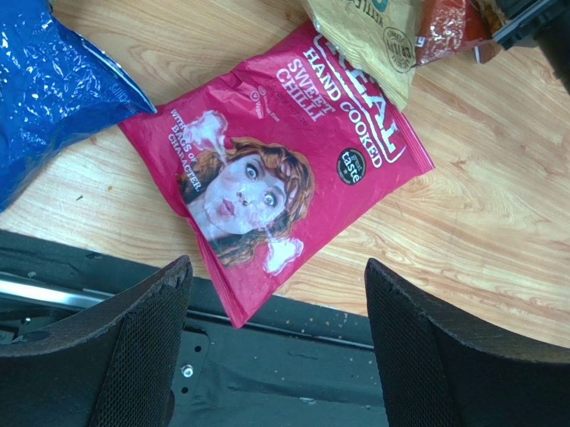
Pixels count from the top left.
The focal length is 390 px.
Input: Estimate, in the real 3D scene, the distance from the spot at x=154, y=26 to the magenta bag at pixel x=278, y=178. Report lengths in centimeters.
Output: ~16.4 centimeters.
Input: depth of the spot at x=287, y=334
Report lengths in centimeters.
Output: ~40.0 centimeters.
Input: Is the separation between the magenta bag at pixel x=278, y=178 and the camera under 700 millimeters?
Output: Yes.
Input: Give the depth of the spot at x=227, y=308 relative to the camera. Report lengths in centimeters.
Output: ~32.0 centimeters.
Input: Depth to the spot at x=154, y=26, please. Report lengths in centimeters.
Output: ~31.8 centimeters.
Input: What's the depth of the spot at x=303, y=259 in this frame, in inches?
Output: ~13.5 inches.
